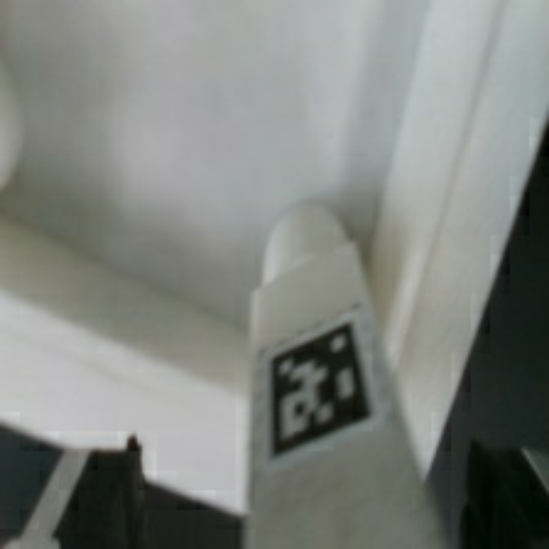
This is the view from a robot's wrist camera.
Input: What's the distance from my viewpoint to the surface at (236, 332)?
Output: 0.144 m.
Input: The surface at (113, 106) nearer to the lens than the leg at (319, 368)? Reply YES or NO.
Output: NO.
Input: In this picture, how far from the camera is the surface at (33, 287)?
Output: 0.119 m.
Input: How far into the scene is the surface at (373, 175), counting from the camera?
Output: 0.134 m.
